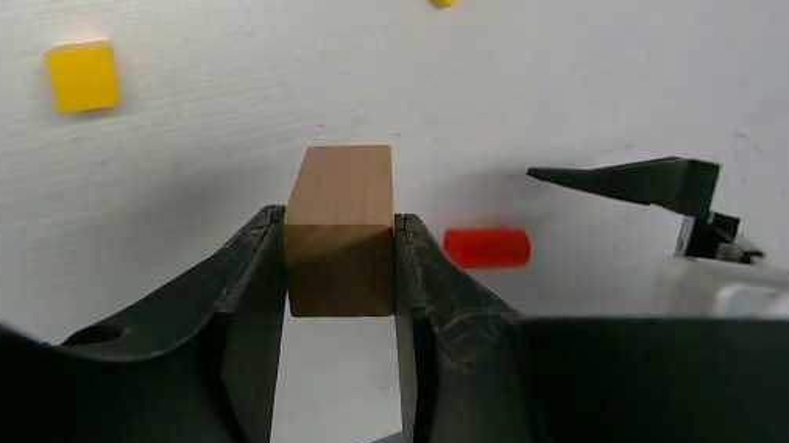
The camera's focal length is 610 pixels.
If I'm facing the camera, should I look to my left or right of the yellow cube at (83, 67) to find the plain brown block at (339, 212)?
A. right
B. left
B
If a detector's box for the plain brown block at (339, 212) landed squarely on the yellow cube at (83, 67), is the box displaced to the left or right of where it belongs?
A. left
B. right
A
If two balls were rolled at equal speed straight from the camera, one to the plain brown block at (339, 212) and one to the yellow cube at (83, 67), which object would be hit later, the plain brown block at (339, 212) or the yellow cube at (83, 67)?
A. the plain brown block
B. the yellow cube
B
